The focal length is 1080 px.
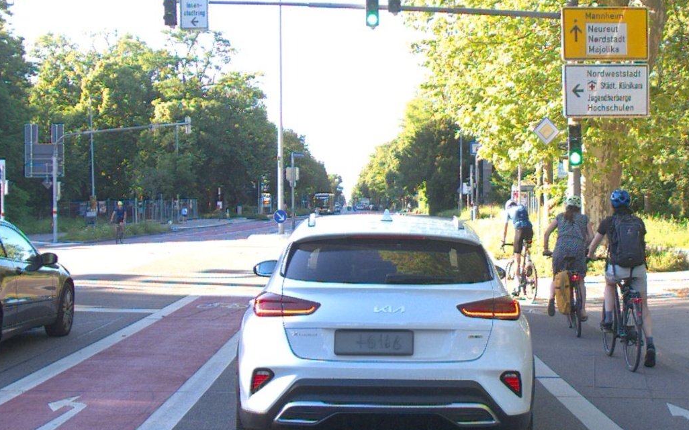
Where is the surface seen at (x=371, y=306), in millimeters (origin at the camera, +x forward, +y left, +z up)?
(6035, -148, -488)

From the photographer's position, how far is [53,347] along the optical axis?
39.9 feet

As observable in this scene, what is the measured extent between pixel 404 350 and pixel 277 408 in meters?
0.80

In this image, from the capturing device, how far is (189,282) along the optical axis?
22.2 metres

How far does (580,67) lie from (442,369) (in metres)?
17.0

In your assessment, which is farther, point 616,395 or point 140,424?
point 616,395

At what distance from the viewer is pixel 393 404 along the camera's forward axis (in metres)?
5.94

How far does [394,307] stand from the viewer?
606cm

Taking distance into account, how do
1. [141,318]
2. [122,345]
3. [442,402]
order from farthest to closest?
1. [141,318]
2. [122,345]
3. [442,402]

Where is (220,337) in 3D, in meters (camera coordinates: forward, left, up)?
(13.20, 1.49, -1.41)

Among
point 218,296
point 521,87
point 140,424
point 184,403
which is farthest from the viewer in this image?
point 521,87

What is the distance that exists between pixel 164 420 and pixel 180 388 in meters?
1.38

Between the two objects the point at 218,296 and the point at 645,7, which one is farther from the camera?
the point at 645,7

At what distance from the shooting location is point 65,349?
39.4ft

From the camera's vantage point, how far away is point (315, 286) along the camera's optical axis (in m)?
6.18

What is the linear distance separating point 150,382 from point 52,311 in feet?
10.7

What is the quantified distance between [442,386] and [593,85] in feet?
55.9

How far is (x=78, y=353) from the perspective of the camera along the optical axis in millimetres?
11597

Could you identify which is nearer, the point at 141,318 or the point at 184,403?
the point at 184,403

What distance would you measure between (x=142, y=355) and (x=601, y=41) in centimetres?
1373

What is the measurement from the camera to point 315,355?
6.11m

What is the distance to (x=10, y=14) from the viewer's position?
2715 inches

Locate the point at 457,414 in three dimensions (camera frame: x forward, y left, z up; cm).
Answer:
(596, -63, -105)
